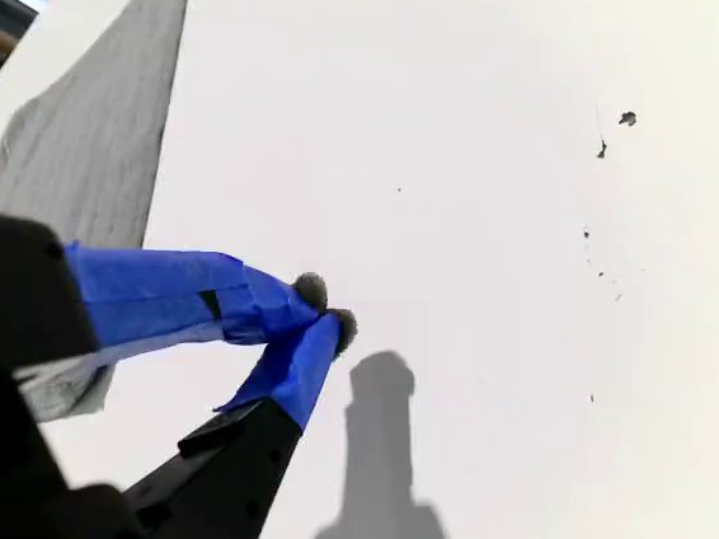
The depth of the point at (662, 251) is 0.117 metres.
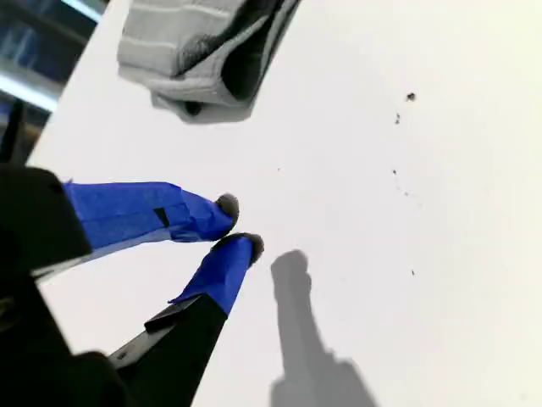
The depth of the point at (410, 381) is 0.111 metres.
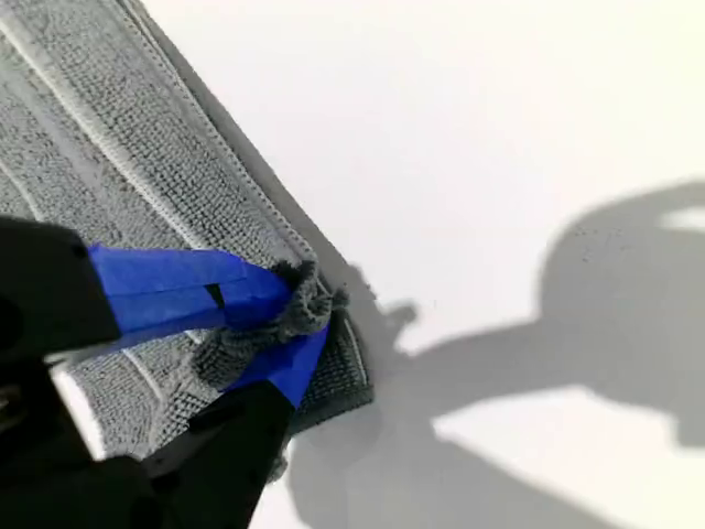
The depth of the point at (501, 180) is 0.127 metres.
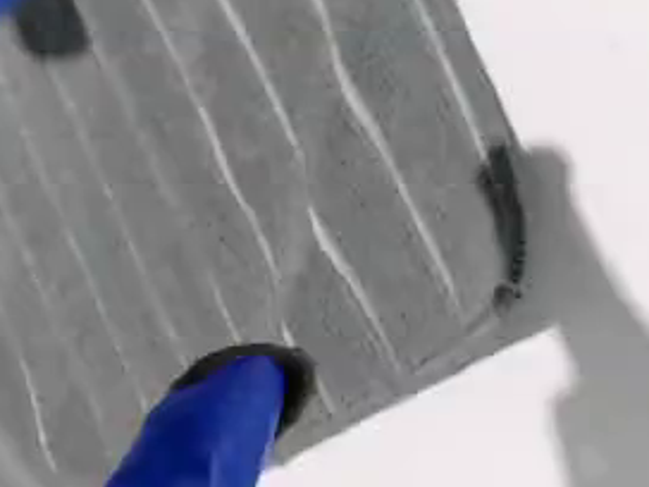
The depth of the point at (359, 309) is 0.265 metres.
